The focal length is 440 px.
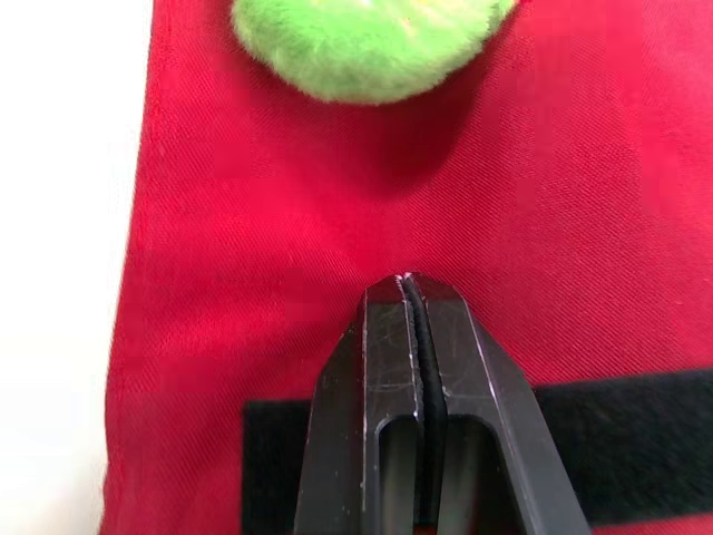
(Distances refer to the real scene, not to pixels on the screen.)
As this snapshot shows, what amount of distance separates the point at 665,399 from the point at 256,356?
0.079 metres

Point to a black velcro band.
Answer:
(628,439)

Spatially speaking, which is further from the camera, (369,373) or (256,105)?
(256,105)

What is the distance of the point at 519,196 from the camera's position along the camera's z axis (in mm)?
96

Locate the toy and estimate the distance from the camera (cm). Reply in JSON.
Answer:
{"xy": [368, 45], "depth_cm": 8.3}

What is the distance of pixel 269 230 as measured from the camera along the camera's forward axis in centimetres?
9.7

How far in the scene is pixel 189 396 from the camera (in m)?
0.086

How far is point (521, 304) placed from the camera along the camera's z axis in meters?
0.090

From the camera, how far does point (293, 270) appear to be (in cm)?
9.5

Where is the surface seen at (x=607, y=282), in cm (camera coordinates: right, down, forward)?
(5.2, 0.3, 9.0)

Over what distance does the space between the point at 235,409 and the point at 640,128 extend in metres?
0.108

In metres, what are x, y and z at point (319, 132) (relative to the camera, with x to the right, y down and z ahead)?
(-0.009, -0.032, 0.104)

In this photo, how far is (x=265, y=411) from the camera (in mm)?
84

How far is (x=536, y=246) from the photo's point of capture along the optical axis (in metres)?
0.093

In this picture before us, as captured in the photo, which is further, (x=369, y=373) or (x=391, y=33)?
(x=391, y=33)

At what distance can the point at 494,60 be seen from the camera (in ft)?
0.336

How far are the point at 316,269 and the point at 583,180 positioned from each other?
62 millimetres

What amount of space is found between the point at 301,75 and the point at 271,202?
2.8 cm
